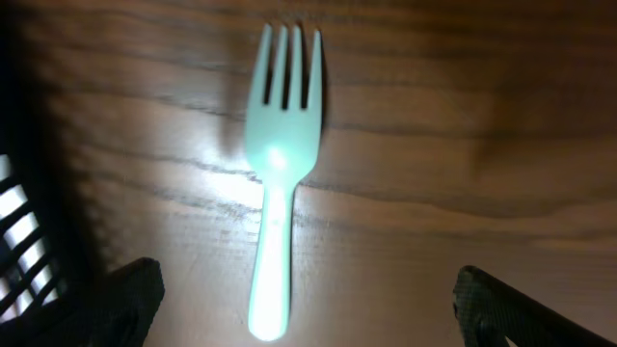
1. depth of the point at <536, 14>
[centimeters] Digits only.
9.4
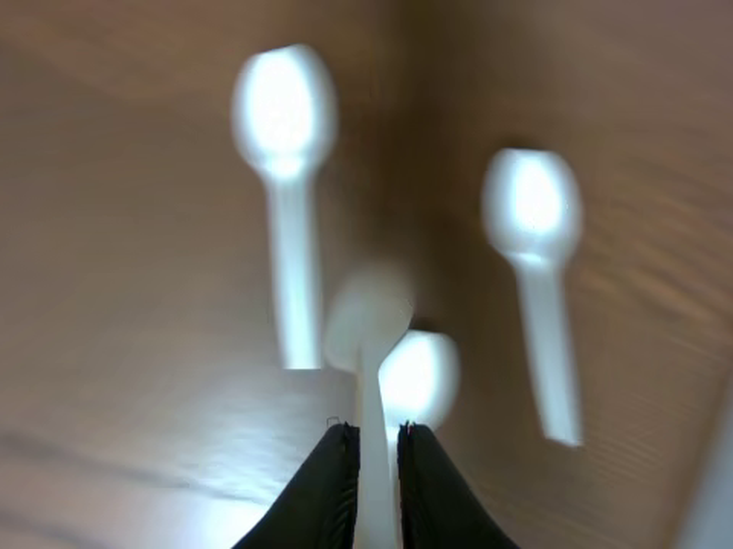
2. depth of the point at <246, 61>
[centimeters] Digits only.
26.6
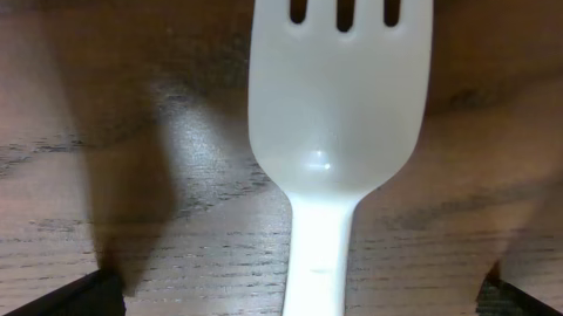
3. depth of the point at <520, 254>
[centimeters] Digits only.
8.4
